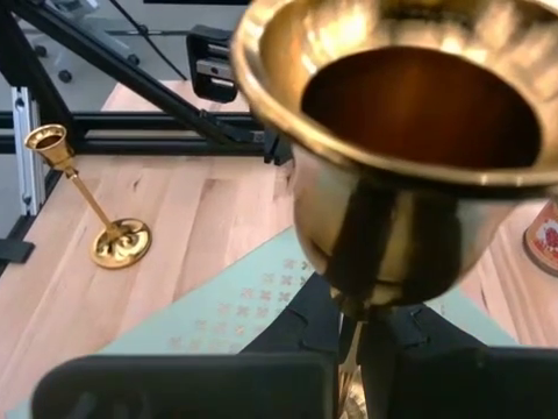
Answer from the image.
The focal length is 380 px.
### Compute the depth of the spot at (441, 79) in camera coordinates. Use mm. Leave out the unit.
78

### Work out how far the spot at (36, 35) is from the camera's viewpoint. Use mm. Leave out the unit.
447

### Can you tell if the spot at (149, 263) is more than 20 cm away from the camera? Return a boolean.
True

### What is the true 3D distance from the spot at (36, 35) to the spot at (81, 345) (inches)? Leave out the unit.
13.5

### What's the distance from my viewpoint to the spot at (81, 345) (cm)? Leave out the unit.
37.5

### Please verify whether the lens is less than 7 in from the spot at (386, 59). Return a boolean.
True

